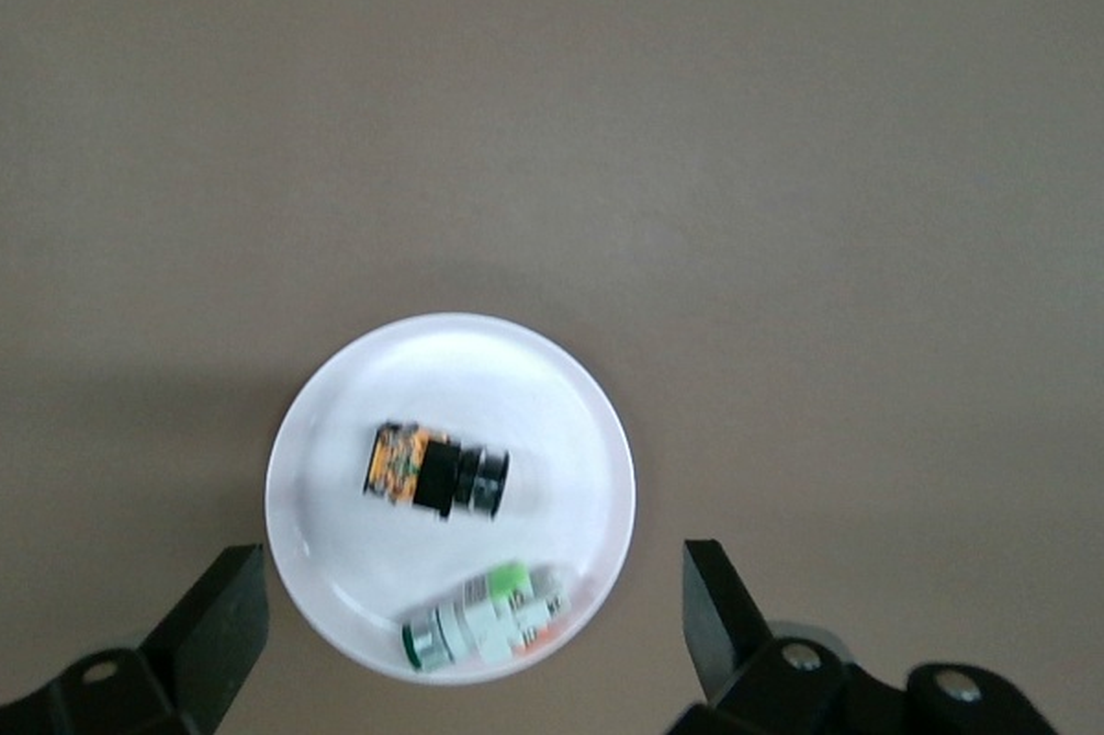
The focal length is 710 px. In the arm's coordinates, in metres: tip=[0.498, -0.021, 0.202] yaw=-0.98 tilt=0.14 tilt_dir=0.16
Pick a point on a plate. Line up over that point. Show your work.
Plate: pixel (324, 554)
Going straight down, the gripper lands at: (473, 415)
Gap right in the image ≈ -0.077 m
Gap up in the image ≈ -0.070 m
Image right, in the arm's axes = (cos(yaw), sin(yaw)) = (cos(-0.98), sin(-0.98)) = (0.557, -0.830)
Image up, in the arm's axes = (-sin(yaw), cos(yaw)) = (0.830, 0.557)
Move = gap right * image right + gap up * image up = -0.077 * (0.557, -0.830) + (-0.070) * (0.830, 0.557) = (-0.101, 0.025) m
Target = tip + move = (0.498, -0.021) + (-0.101, 0.025) = (0.397, 0.004) m
Distance to move = sqrt((-0.101)^2 + 0.025^2) = 0.104 m
Lined up before moving (within 0.02 m)? 0.104 >= 0.02, so no
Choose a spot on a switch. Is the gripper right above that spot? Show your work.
Switch: pixel (434, 473)
Going straight down, the gripper lands at: (473, 415)
Gap right in the image ≈ -0.019 m
Gap up in the image ≈ -0.022 m
Image right, in the arm's axes = (cos(yaw), sin(yaw)) = (cos(-0.98), sin(-0.98)) = (0.557, -0.830)
Image up, in the arm's axes = (-sin(yaw), cos(yaw)) = (0.830, 0.557)
Move = gap right * image right + gap up * image up = -0.019 * (0.557, -0.830) + (-0.022) * (0.830, 0.557) = (-0.029, 0.004) m
Target = tip + move = (0.498, -0.021) + (-0.029, 0.004) = (0.469, -0.017) m
Distance to move = sqrt((-0.029)^2 + 0.004^2) = 0.029 m
Lined up (within 0.02 m)? 0.029 >= 0.02, so no
